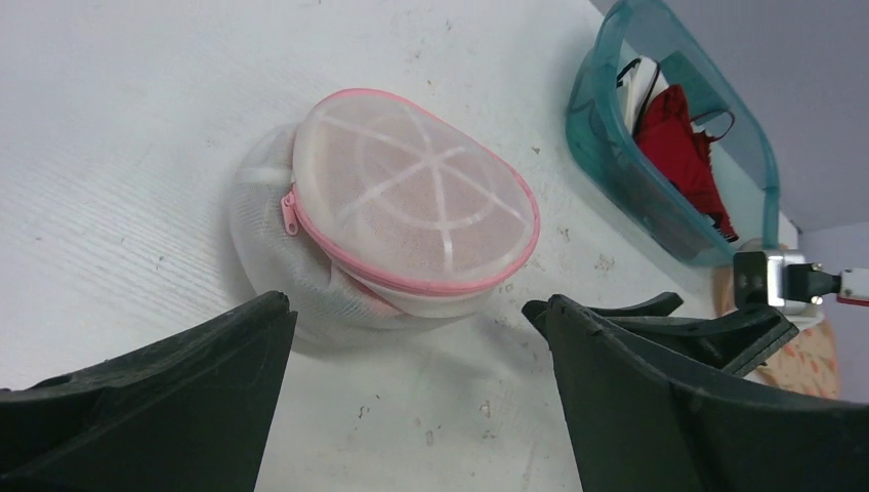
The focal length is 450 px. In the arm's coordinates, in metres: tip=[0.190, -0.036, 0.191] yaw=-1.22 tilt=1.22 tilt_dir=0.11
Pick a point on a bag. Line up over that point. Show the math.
Bag: at (384, 215)
Going straight down, the gripper lands at: (276, 335)
Gap right in the picture ≈ 0.027 m
Gap up in the picture ≈ 0.060 m
Picture right, in the arm's axes = (cos(yaw), sin(yaw)) = (cos(-1.22), sin(-1.22)) = (0.344, -0.939)
Picture up, in the arm's axes = (-sin(yaw), cos(yaw)) = (0.939, 0.344)
Move = gap right * picture right + gap up * picture up = 0.027 * (0.344, -0.939) + 0.060 * (0.939, 0.344) = (0.066, -0.005) m
Goal = tip + move = (0.190, -0.036) + (0.066, -0.005) = (0.256, -0.041) m
Length of the move = sqrt(0.066^2 + (-0.005)^2) = 0.066 m
Lined up to begin with (within 0.02 m)? 0.066 >= 0.02, so no
